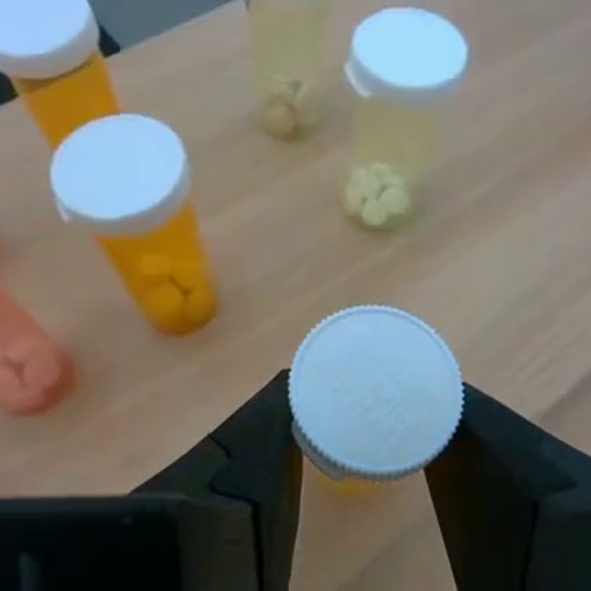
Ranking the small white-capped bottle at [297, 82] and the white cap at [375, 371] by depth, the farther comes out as the small white-capped bottle.
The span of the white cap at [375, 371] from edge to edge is 0.03 m.
